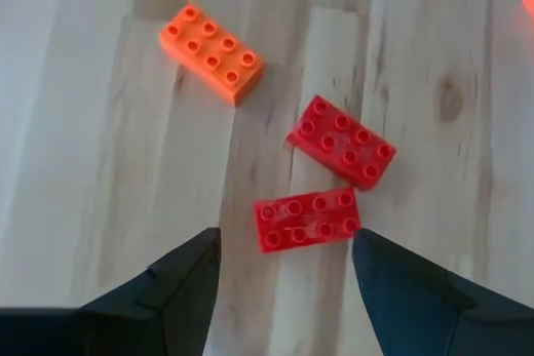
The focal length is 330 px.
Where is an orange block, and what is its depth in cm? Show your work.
Position in the image: (211, 53)
Endpoints: (170, 21), (252, 85)
Apparent size = √((252 - 170)² + (85 - 21)²) = 104 px
Real size ≈ 6.6 cm
Distance from the camera = focal length · real size / apparent size = 330 · 6.6 / 104 = 20.9 cm
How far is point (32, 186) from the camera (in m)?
0.22
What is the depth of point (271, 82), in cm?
23.5
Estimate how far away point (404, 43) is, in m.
0.24
